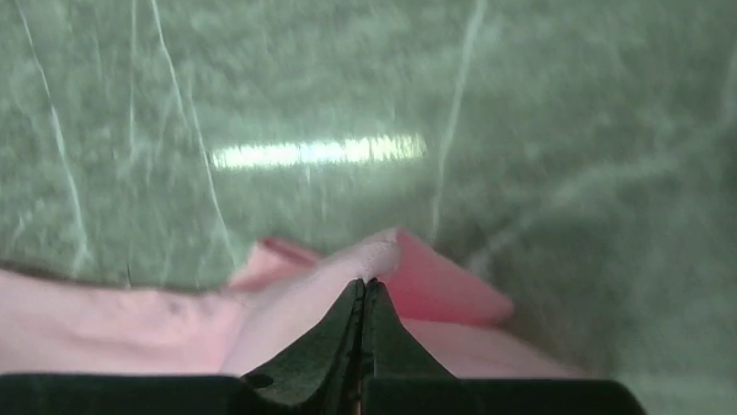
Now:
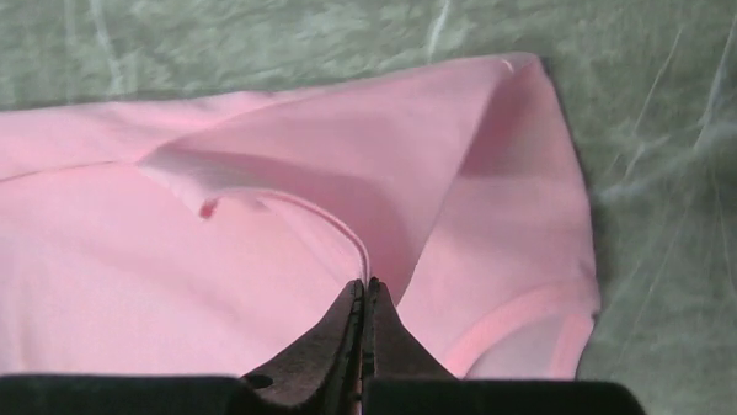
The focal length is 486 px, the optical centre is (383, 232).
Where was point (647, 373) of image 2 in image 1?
[685, 342]
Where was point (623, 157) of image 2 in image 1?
[651, 135]
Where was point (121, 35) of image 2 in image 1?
[180, 45]
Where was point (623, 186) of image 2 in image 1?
[652, 163]
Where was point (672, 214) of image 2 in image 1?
[701, 188]
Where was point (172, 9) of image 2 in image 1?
[228, 20]
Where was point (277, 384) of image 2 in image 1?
on the gripper
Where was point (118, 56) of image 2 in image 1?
[177, 64]
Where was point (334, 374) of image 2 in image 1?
on the gripper
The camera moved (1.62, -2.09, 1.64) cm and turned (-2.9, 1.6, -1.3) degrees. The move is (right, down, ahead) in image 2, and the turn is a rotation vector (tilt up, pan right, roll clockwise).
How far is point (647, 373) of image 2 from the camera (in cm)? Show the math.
Same point in image 1: (685, 342)
Lens distortion: small
Without the rotation = (685, 342) rotated by (2.9, -1.6, 1.3) degrees = (661, 321)
Disparity in y = 321 - 373 = -52 px
Pixels from centre = 321 - 232 = 89 px
Depth = (focal length × move down - pixels from centre × move ahead) / disparity = (486 × (-2.09) - 89 × 1.64) / (-52) = (-1015.74 - 145.96) / (-52) = -1161.7 / (-52) = 22.3 cm
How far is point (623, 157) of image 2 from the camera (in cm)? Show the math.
Same point in image 1: (651, 135)
Lens distortion: small
Without the rotation = (651, 135) rotated by (2.9, -1.6, 1.3) degrees = (639, 117)
Disparity in y = 117 - 157 = -40 px
Pixels from centre = 117 - 232 = -115 px
Depth = (focal length × move down - pixels from centre × move ahead) / disparity = (486 × (-2.09) - (-115) × 1.64) / (-40) = (-1015.74 - (-188.6)) / (-40) = -827.14 / (-40) = 20.7 cm
